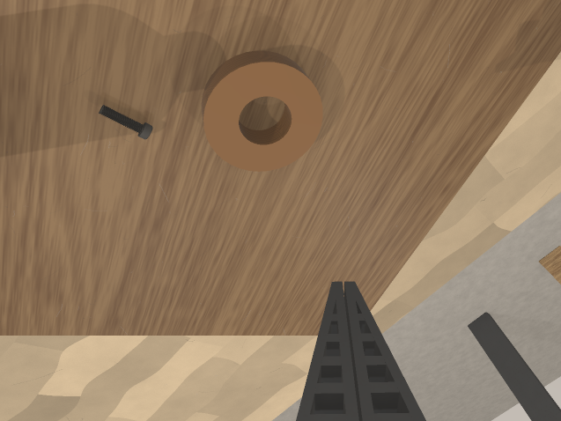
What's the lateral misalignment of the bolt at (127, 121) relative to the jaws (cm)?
left: 11.6 cm
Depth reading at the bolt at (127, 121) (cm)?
22.2 cm
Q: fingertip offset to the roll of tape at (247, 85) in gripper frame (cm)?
left: 4.6 cm, then up: 4.6 cm, then forward: 11.3 cm
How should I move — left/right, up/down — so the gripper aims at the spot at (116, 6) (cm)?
left: 10.7 cm, then up: 8.6 cm
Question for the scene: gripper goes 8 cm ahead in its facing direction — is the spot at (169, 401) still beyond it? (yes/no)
yes
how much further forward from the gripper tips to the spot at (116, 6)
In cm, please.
10.8 cm
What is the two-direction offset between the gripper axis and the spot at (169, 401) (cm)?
left: 16.7 cm, then down: 30.3 cm
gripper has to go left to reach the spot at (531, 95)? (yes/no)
no
